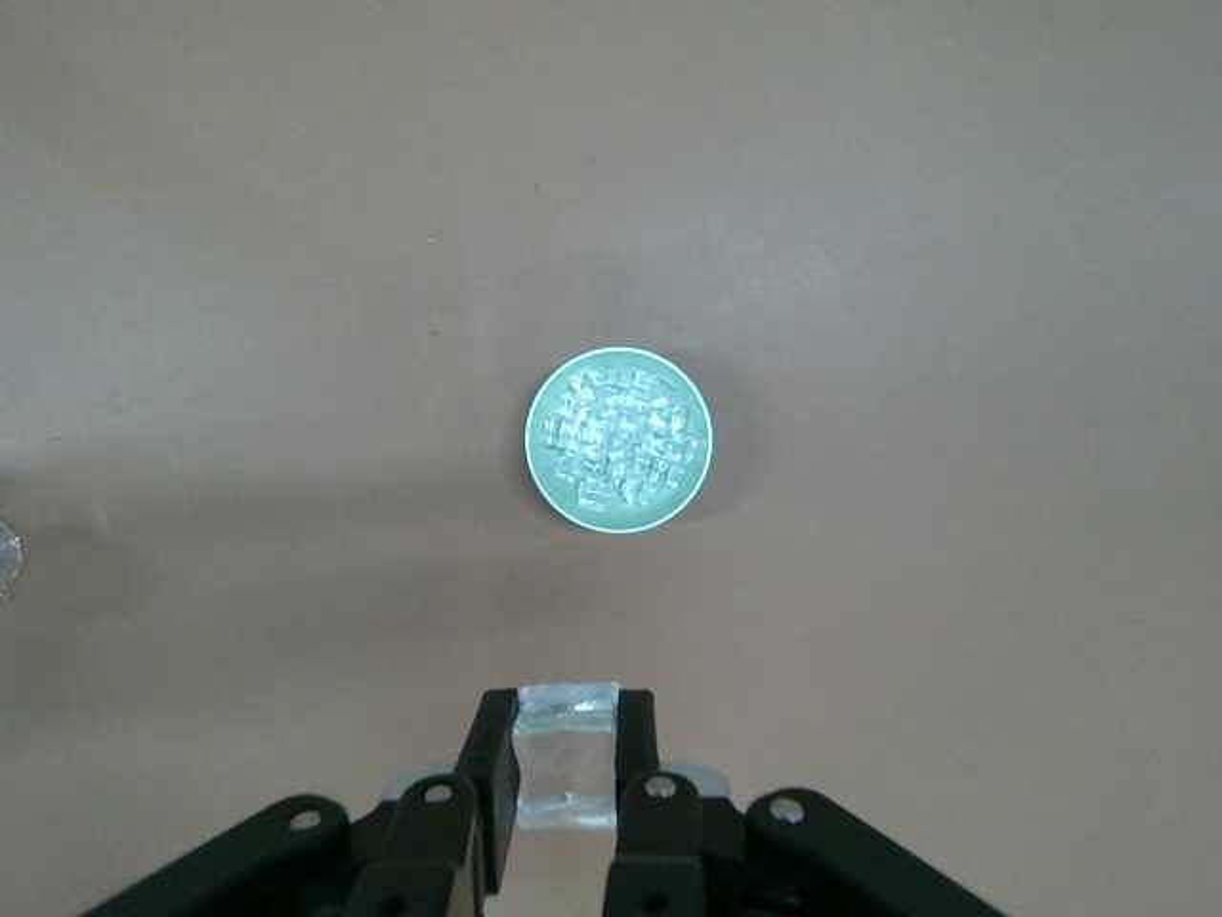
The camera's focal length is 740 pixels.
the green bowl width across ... 13.6 centimeters
